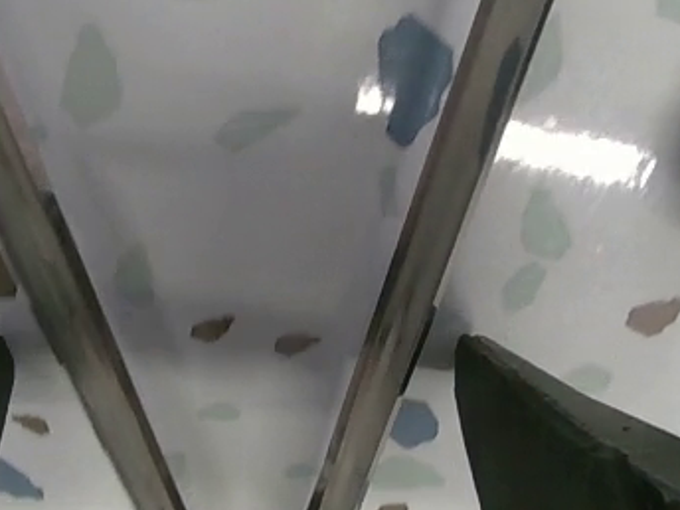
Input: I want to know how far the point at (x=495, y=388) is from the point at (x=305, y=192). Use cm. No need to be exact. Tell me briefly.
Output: My estimate is 5 cm.
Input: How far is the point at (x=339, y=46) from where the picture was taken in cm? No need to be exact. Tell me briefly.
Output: Roughly 12 cm.
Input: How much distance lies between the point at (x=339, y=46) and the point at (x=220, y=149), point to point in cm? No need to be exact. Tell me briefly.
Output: approx 3 cm
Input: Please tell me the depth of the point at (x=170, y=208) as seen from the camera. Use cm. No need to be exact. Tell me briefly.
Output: Looks like 13 cm.
